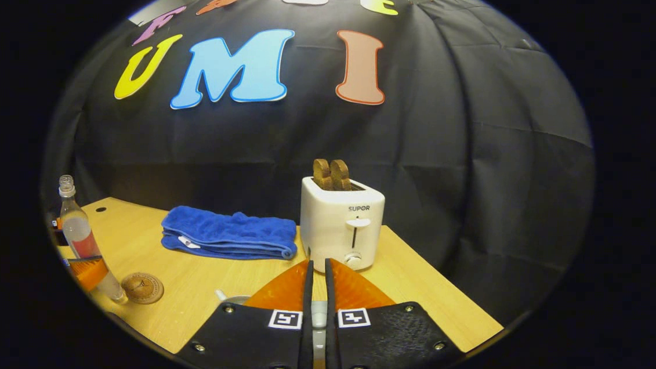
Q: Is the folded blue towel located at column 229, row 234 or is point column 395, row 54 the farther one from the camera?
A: point column 395, row 54
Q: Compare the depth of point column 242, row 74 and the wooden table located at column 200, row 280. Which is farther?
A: point column 242, row 74
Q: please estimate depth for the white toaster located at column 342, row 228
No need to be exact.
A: approx. 27 cm
